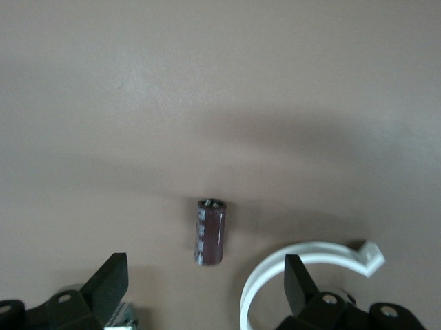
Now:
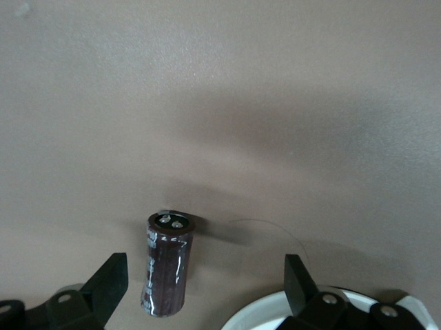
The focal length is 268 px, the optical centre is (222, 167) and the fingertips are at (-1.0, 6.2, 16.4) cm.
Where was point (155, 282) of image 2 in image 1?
[204, 243]
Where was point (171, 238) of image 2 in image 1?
[214, 213]
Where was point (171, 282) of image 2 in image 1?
[215, 242]
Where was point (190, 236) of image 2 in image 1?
[224, 212]
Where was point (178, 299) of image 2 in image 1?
[219, 254]
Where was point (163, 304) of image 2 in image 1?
[210, 257]
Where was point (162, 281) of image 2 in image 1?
[209, 242]
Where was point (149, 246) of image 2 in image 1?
[200, 219]
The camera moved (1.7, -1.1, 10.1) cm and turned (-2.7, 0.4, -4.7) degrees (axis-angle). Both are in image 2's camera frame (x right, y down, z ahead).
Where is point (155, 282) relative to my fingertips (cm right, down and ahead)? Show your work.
Same point in image 1: (204, 243)
Lens distortion: small
With the camera's turn undone = (204, 243) rotated by (2.7, -0.4, 4.7) degrees = (197, 228)
Disparity in y = 228 - 282 = -54 px
Pixels from centre = 228 - 167 = 61 px
Depth = (focal length * move down - pixels from centre * move ahead) / disparity = (268 * (-1.1) - 61 * 10.1) / (-54) = (-294.8 - 616.1) / (-54) = -910.9 / (-54) = 16.9 cm
Right of the camera = (x - centre x) * depth / focal length = (155 - 222) * 16.9 / 268 = -4.2 cm
Down from the camera = (y - centre y) * depth / focal length = (282 - 167) * 16.9 / 268 = 7.3 cm
Offset = (right, down, depth) - fingertips = (-4.2, 7.3, 16.9) - (-1.0, 6.2, 16.4) = (-3.2, 1.1, 0.5) cm
Between the fingers? maybe
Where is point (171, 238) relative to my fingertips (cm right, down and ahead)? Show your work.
Same point in image 1: (214, 213)
Lens distortion: small
With the camera's turn undone = (214, 213) rotated by (2.7, -0.4, 4.7) degrees = (209, 199)
Disparity in y = 199 - 238 = -39 px
Pixels from centre = 199 - 167 = 32 px
Depth = (focal length * move down - pixels from centre * move ahead) / disparity = (268 * (-1.1) - 32 * 10.1) / (-39) = (-294.8 - 323.2) / (-39) = -618 / (-39) = 15.8 cm
Right of the camera = (x - centre x) * depth / focal length = (171 - 222) * 15.8 / 268 = -3.0 cm
Down from the camera = (y - centre y) * depth / focal length = (238 - 167) * 15.8 / 268 = 4.2 cm
Offset = (right, down, depth) - fingertips = (-3.0, 4.2, 15.8) - (-1.0, 6.2, 16.4) = (-2.0, -2.0, -0.6) cm
Between the fingers? no
